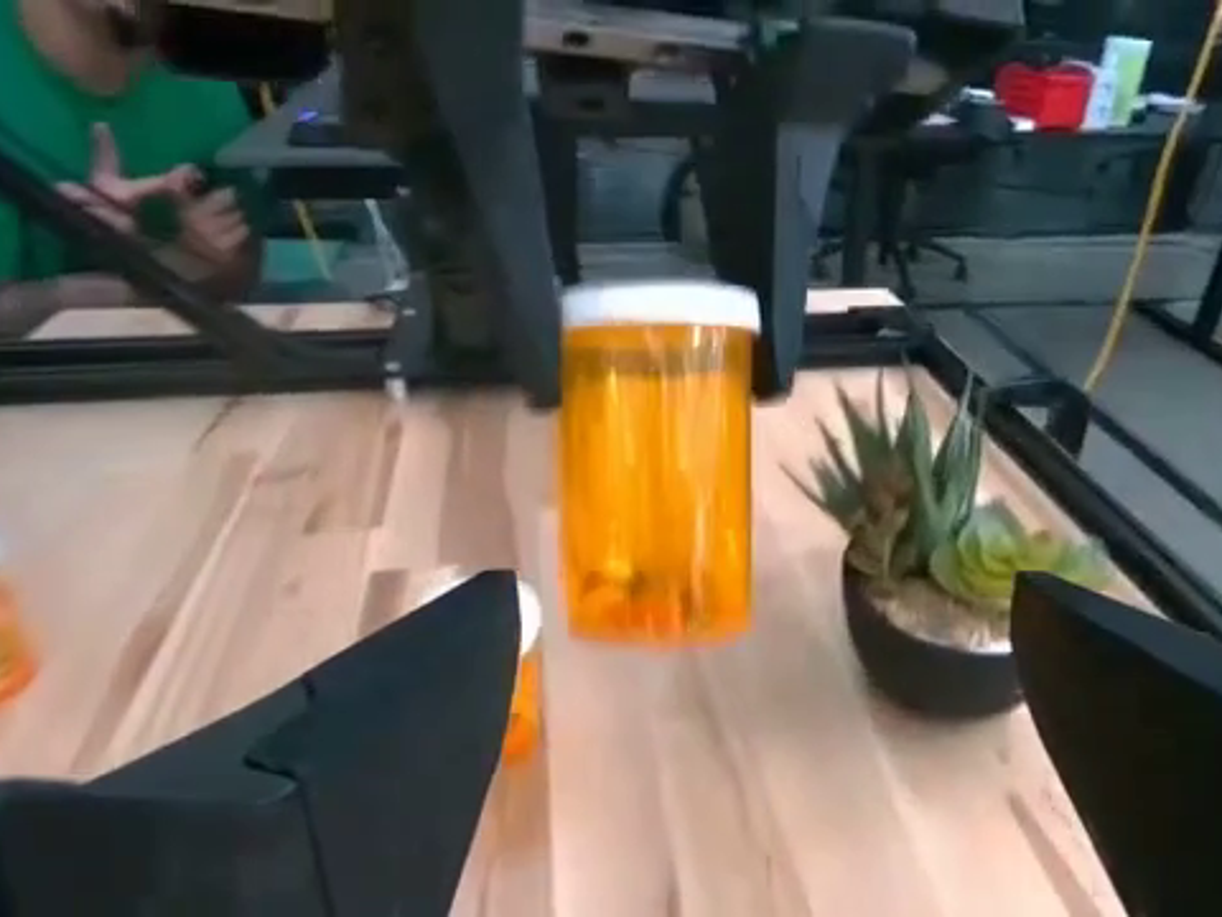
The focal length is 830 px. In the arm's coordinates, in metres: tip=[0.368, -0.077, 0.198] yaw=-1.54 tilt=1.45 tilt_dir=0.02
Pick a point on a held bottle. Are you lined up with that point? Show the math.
Held bottle: pixel (663, 472)
Where the gripper would land, going straight down: below the picture
Gap right in the picture ≈ -0.017 m
Gap up in the picture ≈ 0.050 m
Picture right, in the arm's axes = (cos(yaw), sin(yaw)) = (cos(-1.54), sin(-1.54)) = (0.031, -1.000)
Picture up, in the arm's axes = (-sin(yaw), cos(yaw)) = (1.000, 0.031)
Move = gap right * picture right + gap up * picture up = -0.017 * (0.031, -1.000) + 0.050 * (1.000, 0.031) = (0.049, 0.019) m
Target = tip + move = (0.368, -0.077) + (0.049, 0.019) = (0.417, -0.058) m
Length of the move = sqrt(0.049^2 + 0.019^2) = 0.053 m
Lined up (within 0.02 m)? 0.053 >= 0.02, so no
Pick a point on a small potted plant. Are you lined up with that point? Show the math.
Small potted plant: pixel (953, 561)
Where the gripper would land, going straight down: below the picture
Gap right in the picture ≈ 0.097 m
Gap up in the picture ≈ 0.193 m
Picture right, in the arm's axes = (cos(yaw), sin(yaw)) = (cos(-1.54), sin(-1.54)) = (0.031, -1.000)
Picture up, in the arm's axes = (-sin(yaw), cos(yaw)) = (1.000, 0.031)
Move = gap right * picture right + gap up * picture up = 0.097 * (0.031, -1.000) + 0.193 * (1.000, 0.031) = (0.196, -0.091) m
Target = tip + move = (0.368, -0.077) + (0.196, -0.091) = (0.564, -0.168) m
Length of the move = sqrt(0.196^2 + (-0.091)^2) = 0.216 m
Lined up (within 0.02 m)? 0.216 >= 0.02, so no
